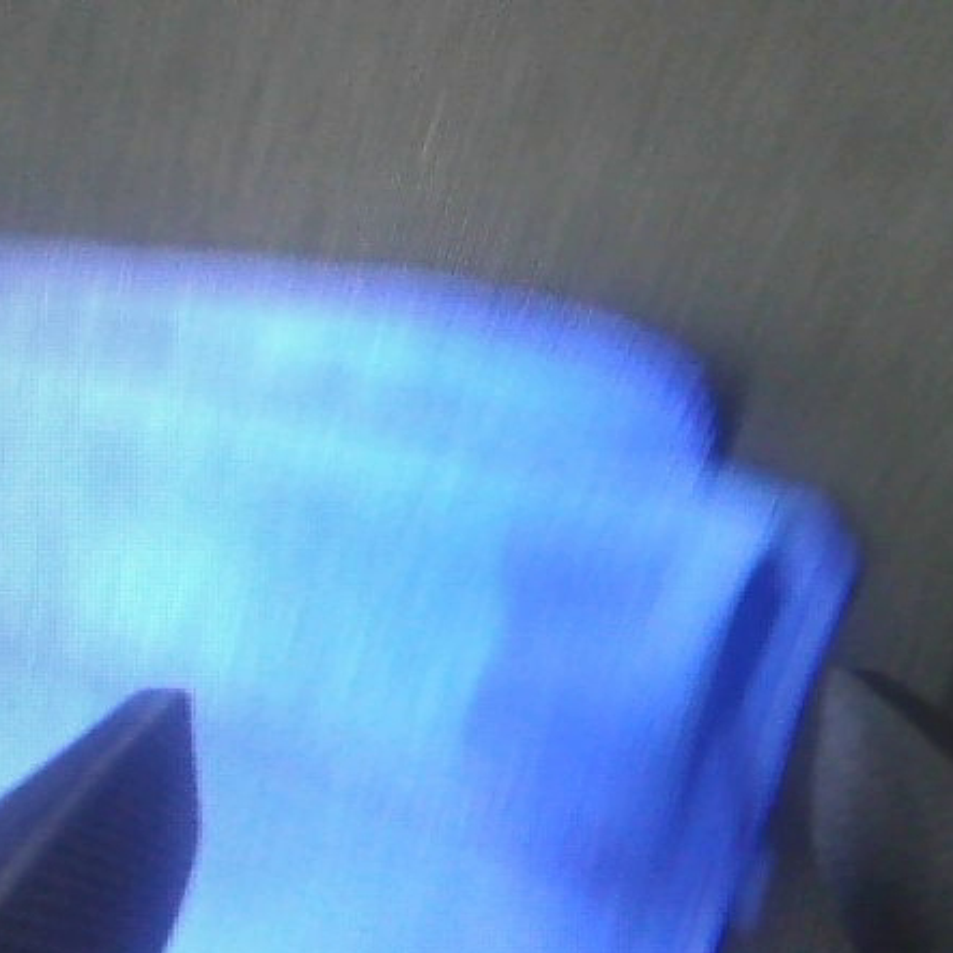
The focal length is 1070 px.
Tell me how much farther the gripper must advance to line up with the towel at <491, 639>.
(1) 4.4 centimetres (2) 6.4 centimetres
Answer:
1
